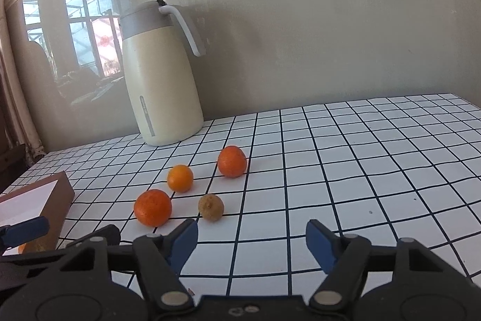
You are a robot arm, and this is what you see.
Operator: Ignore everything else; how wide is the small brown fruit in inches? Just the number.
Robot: 1.0
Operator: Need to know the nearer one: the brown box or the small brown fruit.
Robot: small brown fruit
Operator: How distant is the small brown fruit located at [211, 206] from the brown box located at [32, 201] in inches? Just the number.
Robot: 13.7
